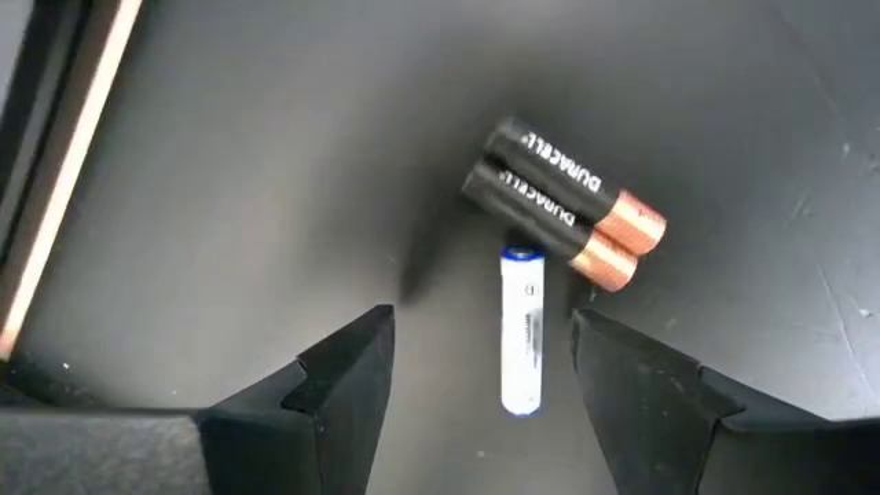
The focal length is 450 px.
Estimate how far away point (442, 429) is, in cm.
12.8
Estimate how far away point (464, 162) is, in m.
0.103
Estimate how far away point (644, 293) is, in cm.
10.8
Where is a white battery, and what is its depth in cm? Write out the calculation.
Position in the image: (521, 330)
Endpoints: (519, 416), (523, 249)
Apparent size = sqrt((523 - 519)**2 + (416 - 249)**2) = 167 px
Actual size ~ 4.2 cm
Distance = focal length * actual size / apparent size = 450 * 4.2 / 167 = 11.3 cm
